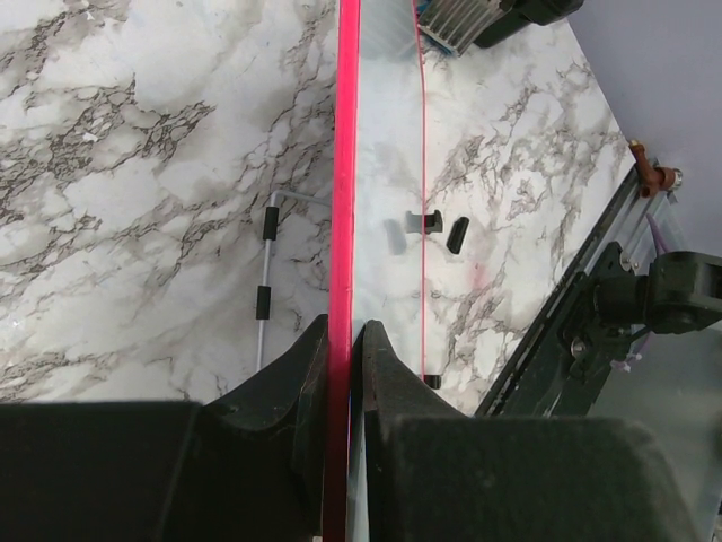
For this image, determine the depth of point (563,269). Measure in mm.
Point (563,269) sits about 571 millimeters away.

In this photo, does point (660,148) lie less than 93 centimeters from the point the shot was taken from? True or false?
True

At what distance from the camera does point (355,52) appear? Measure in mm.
Approximately 127 millimeters.

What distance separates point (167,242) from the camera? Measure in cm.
That's 31.4 centimeters.

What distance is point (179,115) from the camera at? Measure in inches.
I'd estimate 12.9 inches.

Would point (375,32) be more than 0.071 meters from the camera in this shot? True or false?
True

